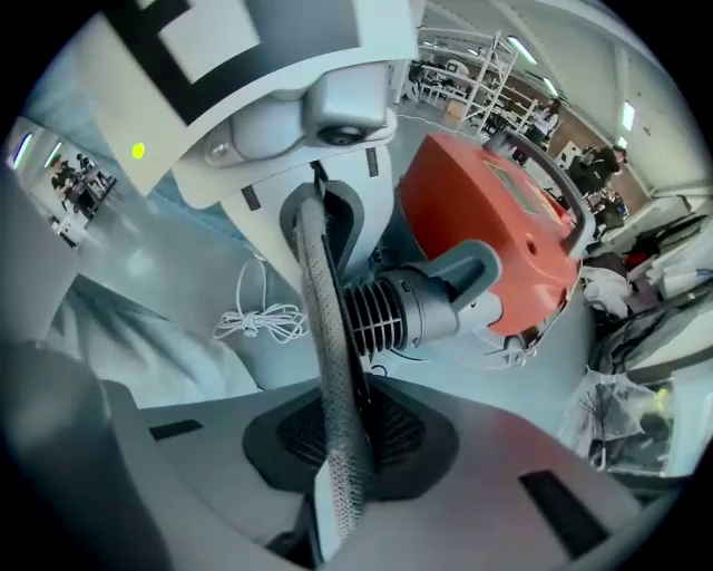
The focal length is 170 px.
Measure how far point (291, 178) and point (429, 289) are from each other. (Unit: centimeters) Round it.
Around 12 centimeters, point to point.
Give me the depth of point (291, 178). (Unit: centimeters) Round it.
The depth is 9 centimeters.
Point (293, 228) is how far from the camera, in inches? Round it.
4 inches from the camera.
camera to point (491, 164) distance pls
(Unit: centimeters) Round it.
Roughly 12 centimeters from the viewpoint.
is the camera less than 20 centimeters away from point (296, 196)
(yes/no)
yes
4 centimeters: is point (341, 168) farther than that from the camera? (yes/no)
yes
